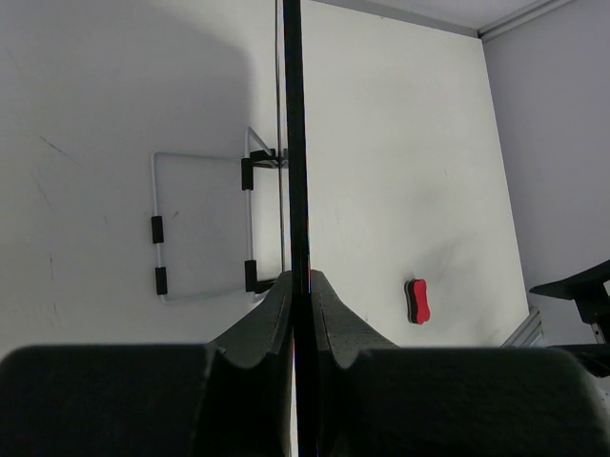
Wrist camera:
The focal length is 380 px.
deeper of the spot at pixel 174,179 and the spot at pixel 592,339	spot at pixel 592,339
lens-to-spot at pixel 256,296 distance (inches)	17
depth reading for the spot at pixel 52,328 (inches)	12
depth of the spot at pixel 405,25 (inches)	27
